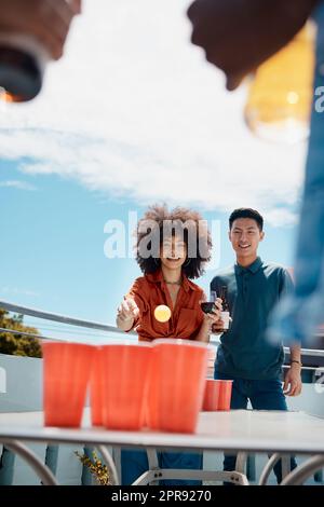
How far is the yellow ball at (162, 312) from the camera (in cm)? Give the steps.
Opposite edges: (162, 304), (162, 323)
True span: about 6.8 cm
Span in the image = 323 - 304 = 19 px
Focal length: about 580 px
Depth = focal length * true span / span in the image = 580 * 6.8 / 19 = 207.6 cm
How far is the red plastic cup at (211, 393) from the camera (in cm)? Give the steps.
Opposite edges: (212, 379), (209, 411)
True span: about 6.7 cm
Span in the image = sqrt((212 - 209)^2 + (411 - 379)^2) = 32 px
Depth = focal length * true span / span in the image = 580 * 6.7 / 32 = 121.4 cm
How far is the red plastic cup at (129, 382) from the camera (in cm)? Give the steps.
Opposite edges: (126, 345), (126, 430)
True span: about 9.6 cm
Span in the image = 430 - 345 = 85 px
Depth = focal length * true span / span in the image = 580 * 9.6 / 85 = 65.5 cm
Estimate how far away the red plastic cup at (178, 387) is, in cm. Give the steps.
Opposite edges: (179, 340), (174, 433)
True span: about 10.5 cm
Span in the image = sqrt((179 - 174)^2 + (433 - 340)^2) = 93 px
Depth = focal length * true span / span in the image = 580 * 10.5 / 93 = 65.5 cm
